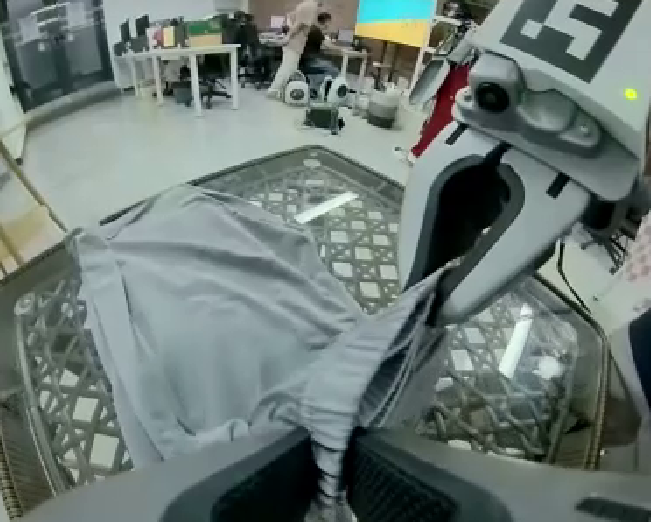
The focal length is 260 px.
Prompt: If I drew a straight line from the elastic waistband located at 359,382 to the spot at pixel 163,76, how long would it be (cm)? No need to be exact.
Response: 477 cm

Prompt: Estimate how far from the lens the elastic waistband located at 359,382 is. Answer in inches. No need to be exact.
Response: 4 in

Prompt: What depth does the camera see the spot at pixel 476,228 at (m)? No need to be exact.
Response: 0.18 m

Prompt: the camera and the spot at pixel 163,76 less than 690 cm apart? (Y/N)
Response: Y

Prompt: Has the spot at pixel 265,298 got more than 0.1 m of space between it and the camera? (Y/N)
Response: Y

